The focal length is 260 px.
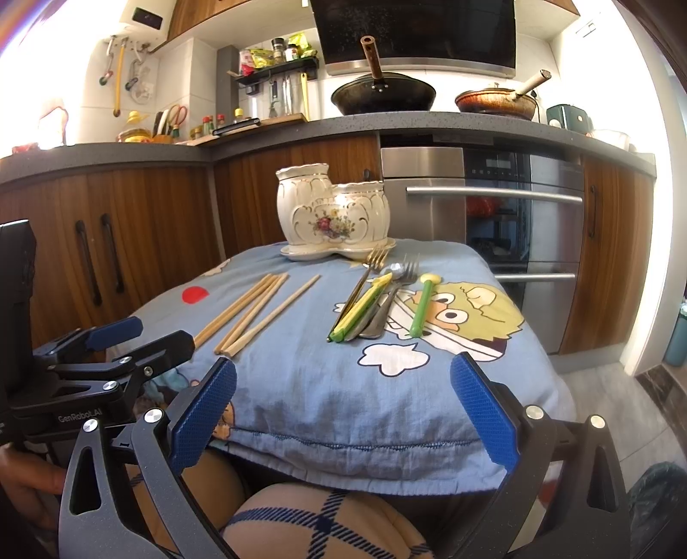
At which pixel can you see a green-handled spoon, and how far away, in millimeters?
(421, 308), 231 millimeters

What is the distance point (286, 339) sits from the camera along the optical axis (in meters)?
0.201

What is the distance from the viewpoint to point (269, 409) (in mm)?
145

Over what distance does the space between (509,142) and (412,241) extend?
417mm

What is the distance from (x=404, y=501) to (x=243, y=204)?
0.728 meters

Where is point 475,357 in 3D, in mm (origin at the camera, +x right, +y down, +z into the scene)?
(87, 48, 155)

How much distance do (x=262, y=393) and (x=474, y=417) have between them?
0.123 meters

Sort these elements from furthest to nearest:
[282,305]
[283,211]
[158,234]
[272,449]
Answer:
[158,234] → [283,211] → [282,305] → [272,449]

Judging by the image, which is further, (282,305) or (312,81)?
(312,81)

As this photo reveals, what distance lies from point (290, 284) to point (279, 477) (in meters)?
0.226

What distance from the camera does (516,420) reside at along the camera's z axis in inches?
2.38

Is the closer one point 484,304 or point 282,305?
point 484,304

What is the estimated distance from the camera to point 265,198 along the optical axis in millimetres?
656

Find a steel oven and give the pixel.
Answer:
[494, 224]

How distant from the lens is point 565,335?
629mm

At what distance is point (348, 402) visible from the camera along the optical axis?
0.140 m

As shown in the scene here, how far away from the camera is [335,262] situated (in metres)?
0.399

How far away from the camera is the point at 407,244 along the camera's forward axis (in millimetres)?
444

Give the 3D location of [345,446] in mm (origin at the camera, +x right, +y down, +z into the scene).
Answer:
(1, 93, 131)
